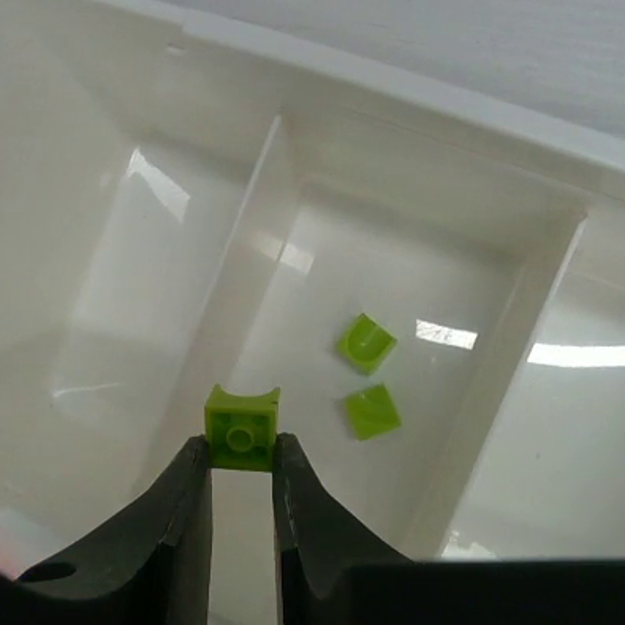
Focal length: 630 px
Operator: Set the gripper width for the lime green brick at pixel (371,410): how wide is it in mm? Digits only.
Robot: 17
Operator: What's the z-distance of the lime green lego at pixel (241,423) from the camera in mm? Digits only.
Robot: 142
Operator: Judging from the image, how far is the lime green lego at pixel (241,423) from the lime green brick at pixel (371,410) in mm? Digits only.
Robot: 98
